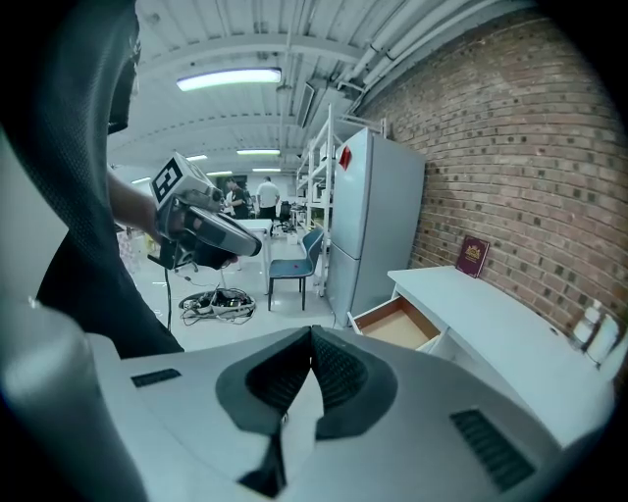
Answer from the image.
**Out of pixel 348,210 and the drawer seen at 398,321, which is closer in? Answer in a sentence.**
Depth-wise, of pixel 348,210 and the drawer seen at 398,321, the nearer is the drawer seen at 398,321.

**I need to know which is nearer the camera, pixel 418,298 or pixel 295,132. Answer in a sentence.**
Comparing pixel 418,298 and pixel 295,132, the smaller distance from the camera belongs to pixel 418,298.

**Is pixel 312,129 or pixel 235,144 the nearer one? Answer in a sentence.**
Out of pixel 312,129 and pixel 235,144, closest to the camera is pixel 312,129.

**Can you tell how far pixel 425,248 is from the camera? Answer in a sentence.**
Pixel 425,248 sits 100.4 centimetres from the camera.

